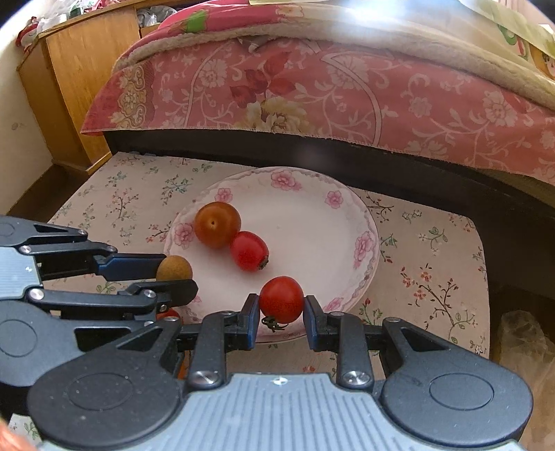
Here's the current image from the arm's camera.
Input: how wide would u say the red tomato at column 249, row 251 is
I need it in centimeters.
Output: 3.4 centimeters.
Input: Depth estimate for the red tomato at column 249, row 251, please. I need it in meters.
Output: 0.204 meters.
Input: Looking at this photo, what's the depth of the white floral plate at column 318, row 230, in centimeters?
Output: 23.8 centimeters.
